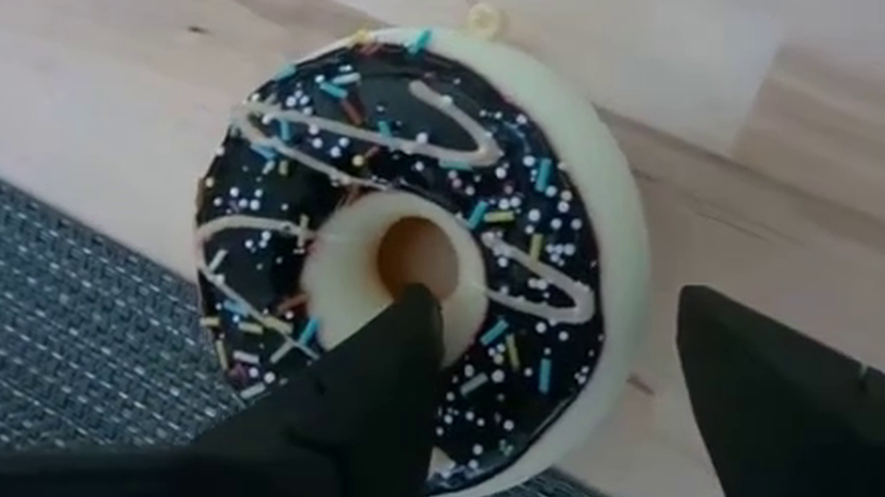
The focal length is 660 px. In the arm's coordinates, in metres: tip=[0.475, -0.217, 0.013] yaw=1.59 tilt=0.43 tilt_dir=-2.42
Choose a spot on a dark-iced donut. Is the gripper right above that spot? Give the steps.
Dark-iced donut: pixel (522, 241)
Spot straight below the gripper: (566, 310)
Gap right in the picture ~ -0.006 m
Gap up in the picture ~ 0.012 m
Picture right, in the arm's axes = (cos(yaw), sin(yaw)) = (cos(1.59), sin(1.59)) = (-0.019, 1.000)
Picture up, in the arm's axes = (-sin(yaw), cos(yaw)) = (-1.000, -0.019)
Move = gap right * picture right + gap up * picture up = -0.006 * (-0.019, 1.000) + 0.012 * (-1.000, -0.019) = (-0.012, -0.006) m
Goal = tip + move = (0.475, -0.217) + (-0.012, -0.006) = (0.463, -0.223) m
Distance to move = sqrt((-0.012)**2 + (-0.006)**2) = 0.013 m
Lined up (within 0.02 m)? 0.013 < 0.02, so yes
